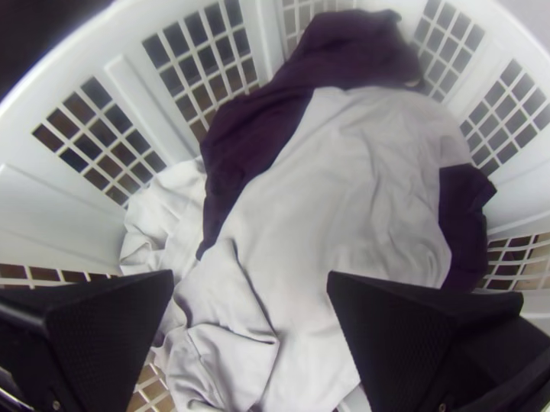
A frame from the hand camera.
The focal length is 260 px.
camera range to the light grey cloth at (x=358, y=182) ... 21.9 cm
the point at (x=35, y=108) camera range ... 14.1 cm
